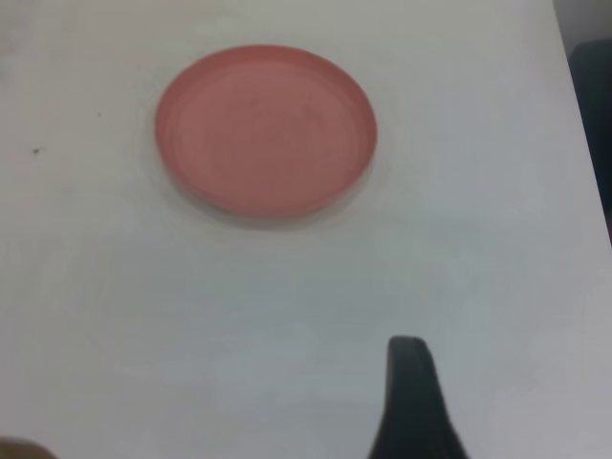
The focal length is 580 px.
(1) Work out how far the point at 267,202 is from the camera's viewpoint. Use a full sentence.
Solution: The distance between the camera and the point at 267,202 comes out to 20.1 inches.
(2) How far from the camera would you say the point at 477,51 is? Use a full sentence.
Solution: The range from the camera to the point at 477,51 is 25.3 inches.
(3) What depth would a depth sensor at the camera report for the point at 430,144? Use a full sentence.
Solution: The z-distance from the camera to the point at 430,144 is 22.3 inches.
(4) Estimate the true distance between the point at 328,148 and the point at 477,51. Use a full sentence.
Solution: The point at 328,148 and the point at 477,51 are 9.0 inches apart.
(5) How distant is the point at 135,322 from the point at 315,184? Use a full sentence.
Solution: The vector from the point at 315,184 to the point at 135,322 has a length of 7.6 inches.
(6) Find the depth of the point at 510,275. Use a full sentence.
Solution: By my estimate, the point at 510,275 is 19.5 inches from the camera.
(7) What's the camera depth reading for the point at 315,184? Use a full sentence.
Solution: Along the camera's viewing axis, the point at 315,184 is 20.6 inches out.
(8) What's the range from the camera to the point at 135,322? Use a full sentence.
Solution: The distance from the camera to the point at 135,322 is 17.8 inches.
